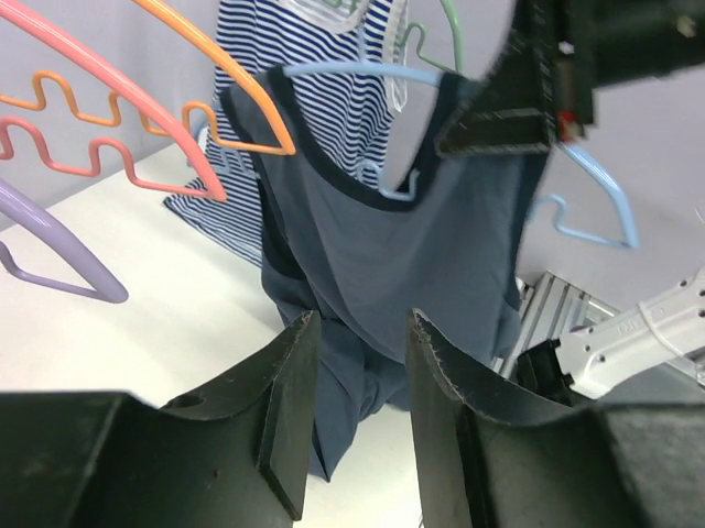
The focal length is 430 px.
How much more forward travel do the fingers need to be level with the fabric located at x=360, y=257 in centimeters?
Roughly 16.8 centimetres ahead of the tips.
